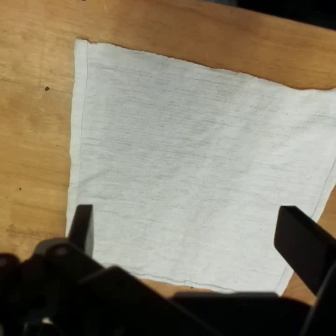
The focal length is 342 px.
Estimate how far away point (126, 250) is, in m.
0.589
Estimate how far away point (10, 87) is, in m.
0.464
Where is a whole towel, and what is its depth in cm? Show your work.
Position in the image: (195, 154)
Edge pixels: (70, 152), (328, 197)
Apparent size = √((328 − 70)² + (197 − 152)²) = 262 px
True size ≈ 40.9 cm
Depth = focal length × true size / apparent size = 342 × 40.9 / 262 = 53.4 cm
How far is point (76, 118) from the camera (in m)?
0.483
